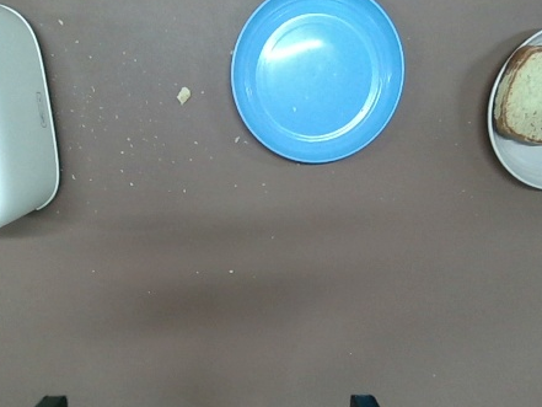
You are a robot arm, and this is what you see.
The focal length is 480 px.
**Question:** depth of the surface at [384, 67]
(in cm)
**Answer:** 56.9

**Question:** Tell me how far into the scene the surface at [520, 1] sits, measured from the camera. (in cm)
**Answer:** 58.7

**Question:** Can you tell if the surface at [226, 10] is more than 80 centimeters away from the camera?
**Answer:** no

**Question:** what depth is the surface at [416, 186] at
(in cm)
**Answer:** 61.7

